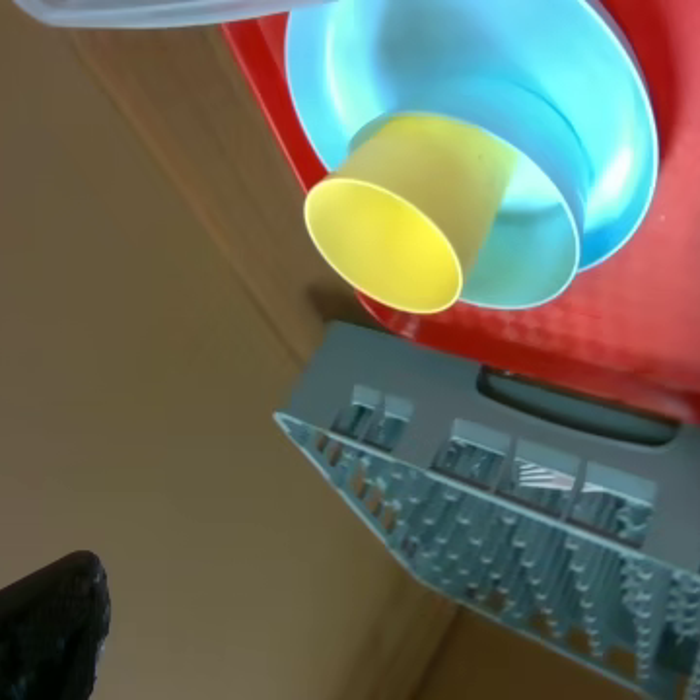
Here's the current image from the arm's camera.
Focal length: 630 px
tool-frame move to the light blue plate @ x=374, y=49 ... left by 0.7 inches, up by 3.0 inches, forward by 10.2 inches
